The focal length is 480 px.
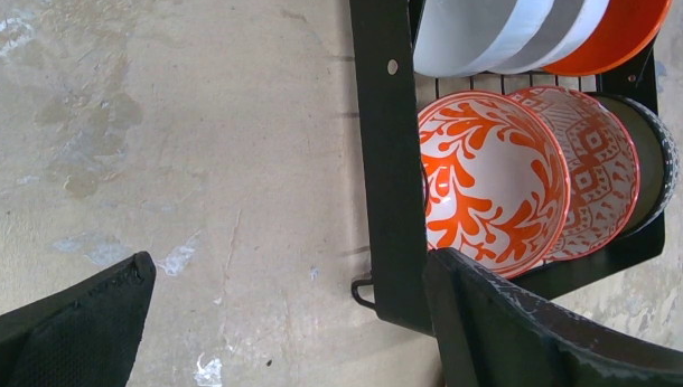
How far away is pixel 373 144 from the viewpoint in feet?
0.956

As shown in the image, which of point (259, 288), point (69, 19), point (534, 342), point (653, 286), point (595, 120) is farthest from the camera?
point (653, 286)

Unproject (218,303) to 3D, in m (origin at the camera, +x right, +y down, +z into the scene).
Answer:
(-0.070, 0.063, 0.274)

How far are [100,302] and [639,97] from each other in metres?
0.451

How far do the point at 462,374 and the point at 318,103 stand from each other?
0.212m

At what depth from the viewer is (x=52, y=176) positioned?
0.740 ft

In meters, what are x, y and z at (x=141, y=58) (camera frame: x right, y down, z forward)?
(-0.106, -0.071, 0.248)

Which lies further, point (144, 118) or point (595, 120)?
point (595, 120)

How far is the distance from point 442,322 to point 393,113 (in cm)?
15.0

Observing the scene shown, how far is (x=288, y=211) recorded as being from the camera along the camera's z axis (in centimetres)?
29.8

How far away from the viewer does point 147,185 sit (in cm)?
25.1

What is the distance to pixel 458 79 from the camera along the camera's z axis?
36.2cm

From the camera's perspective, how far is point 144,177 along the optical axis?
0.250m

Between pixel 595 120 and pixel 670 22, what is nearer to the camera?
pixel 595 120

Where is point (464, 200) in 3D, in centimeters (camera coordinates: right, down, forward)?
(8.5, 0.5, 33.9)

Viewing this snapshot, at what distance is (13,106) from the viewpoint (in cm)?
21.6

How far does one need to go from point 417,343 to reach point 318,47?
223mm

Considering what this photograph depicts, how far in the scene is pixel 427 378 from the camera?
36.6 cm

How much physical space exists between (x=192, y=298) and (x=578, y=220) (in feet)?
0.875

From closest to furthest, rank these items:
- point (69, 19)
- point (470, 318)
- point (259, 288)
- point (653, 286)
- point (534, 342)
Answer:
point (534, 342) → point (470, 318) → point (69, 19) → point (259, 288) → point (653, 286)

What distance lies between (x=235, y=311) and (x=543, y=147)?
0.668ft

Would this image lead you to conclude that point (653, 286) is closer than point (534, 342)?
No

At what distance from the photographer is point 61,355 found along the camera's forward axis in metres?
0.094
